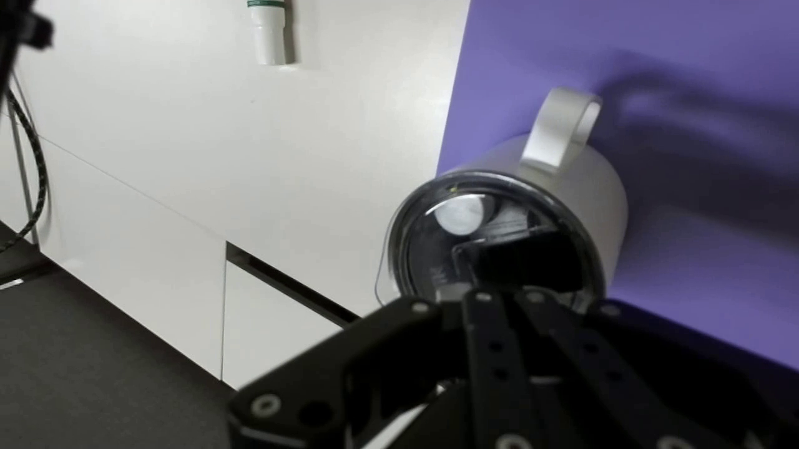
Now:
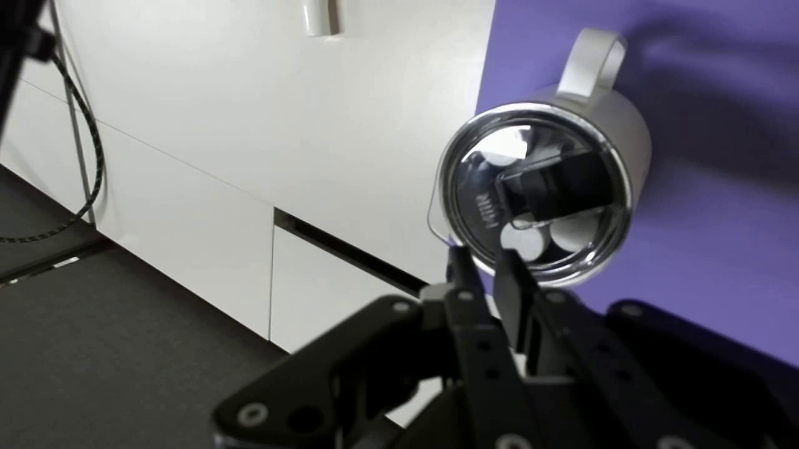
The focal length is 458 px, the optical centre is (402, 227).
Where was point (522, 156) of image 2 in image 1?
[481, 226]
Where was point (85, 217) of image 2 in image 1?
[28, 237]
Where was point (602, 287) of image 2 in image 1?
hidden
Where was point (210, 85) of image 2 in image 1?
[159, 107]
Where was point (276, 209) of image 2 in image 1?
[228, 244]
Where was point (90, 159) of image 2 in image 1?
[33, 177]
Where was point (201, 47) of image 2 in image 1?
[150, 67]
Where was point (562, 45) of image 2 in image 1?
[533, 92]
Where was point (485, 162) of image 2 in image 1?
[441, 230]
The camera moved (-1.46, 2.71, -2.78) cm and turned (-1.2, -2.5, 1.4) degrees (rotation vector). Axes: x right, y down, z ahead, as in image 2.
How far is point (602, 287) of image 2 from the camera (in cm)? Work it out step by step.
Match in image 1: hidden, so can't triangulate
Depth by eye: about 30.1 cm
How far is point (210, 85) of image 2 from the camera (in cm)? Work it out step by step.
Match in image 1: (159, 107)
Lens distortion: small
Without the rotation = (159, 107) rotated by (1.2, 2.5, -1.4) degrees = (180, 105)
Shift in x = 180 - 210 = -30 px
Pixels from centre = 180 - 402 = -222 px
Depth = (focal length * move right - pixels from centre * move ahead) / shift = (458 * (-1.46) - (-222) * (-2.78)) / (-30) = (-668.68 - 617.16) / (-30) = -1285.84 / (-30) = 42.9 cm
